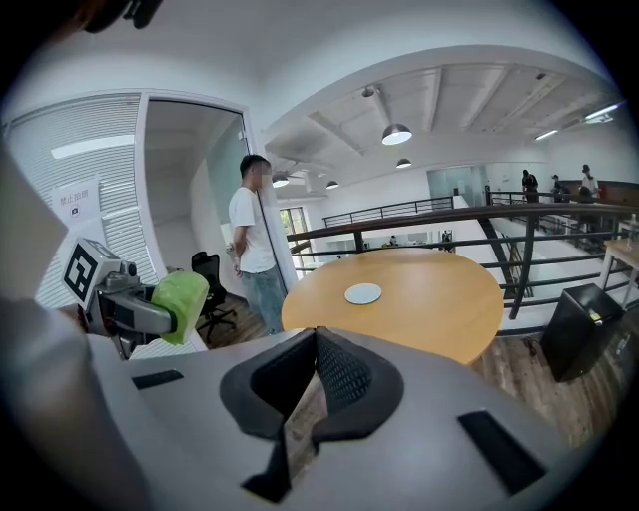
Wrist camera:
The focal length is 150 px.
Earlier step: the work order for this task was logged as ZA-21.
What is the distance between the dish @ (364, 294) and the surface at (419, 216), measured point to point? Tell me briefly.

A straight line from the dish @ (364, 294) to the surface at (419, 216) would be 77.9 centimetres long.

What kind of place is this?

An indoor office with a railing

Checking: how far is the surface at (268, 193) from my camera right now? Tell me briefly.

The surface at (268, 193) has a depth from the camera of 141.2 centimetres.

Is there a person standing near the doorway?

Yes, there is.

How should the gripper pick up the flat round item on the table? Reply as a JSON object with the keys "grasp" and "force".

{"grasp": "pinch it by the rim", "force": "gentle"}

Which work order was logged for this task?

ZA-21

